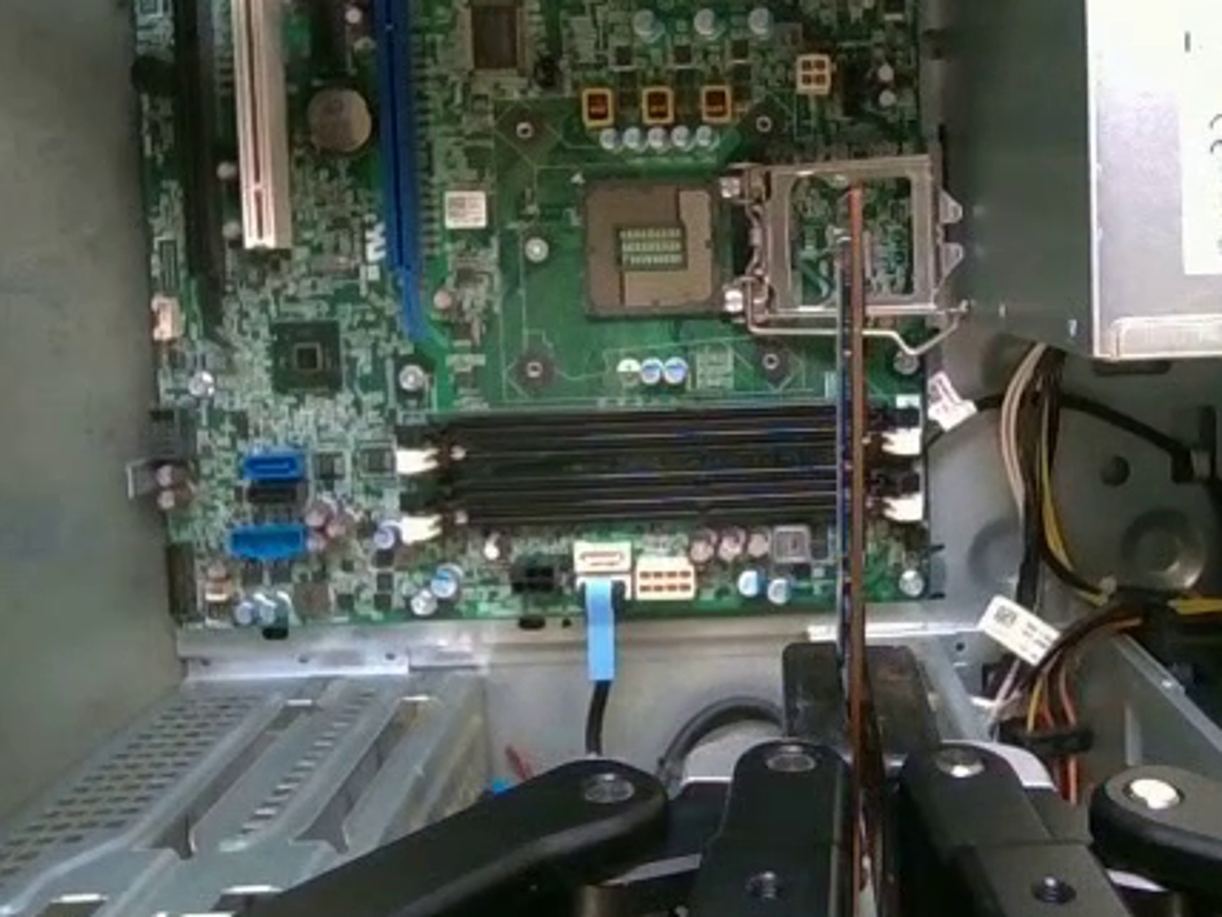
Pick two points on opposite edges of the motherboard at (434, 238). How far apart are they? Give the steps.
Real span ≈ 24.4 cm
Edges: (151, 240), (936, 236)
Span in the image = sqrt((936 - 151)^2 + (240 - 236)^2) = 785 px
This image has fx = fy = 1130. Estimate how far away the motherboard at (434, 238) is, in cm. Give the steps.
Distance from the camera = focal length * real span / span in the image = 1130 * 24.4 / 785 = 35.1 cm
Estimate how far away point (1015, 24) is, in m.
0.270
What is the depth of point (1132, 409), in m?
0.375
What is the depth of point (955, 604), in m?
0.377
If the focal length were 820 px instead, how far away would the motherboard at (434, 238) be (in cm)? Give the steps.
Distance from the camera = focal length * real span / span in the image = 820 * 24.4 / 785 = 25.5 cm
